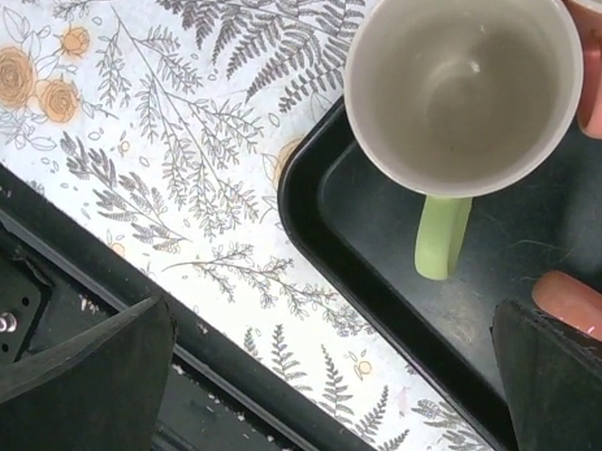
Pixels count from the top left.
Query: Along the viewing direction, how far away is the upright green-handled mug at (463, 76) (mm)?
Result: 282
Query: what's the real distance the upright green-handled mug at (463, 76) to the spot at (601, 324)
[mm]
Result: 141
Query: The spot at (90, 4) vs the spot at (405, 269): how much deeper into the scene is the first (mm)?
Result: 51
Query: Is the camera more than 200 mm away from the spot at (147, 237)?
Result: yep
Query: Guess how far the spot at (515, 141) is from the lens. [mm]
Result: 227
Query: depth from camera for the spot at (427, 121)
[mm]
Result: 288
Query: Which one is closer to the lens, the spot at (601, 324) or the spot at (466, 430), in this image?
Result: spot at (601, 324)
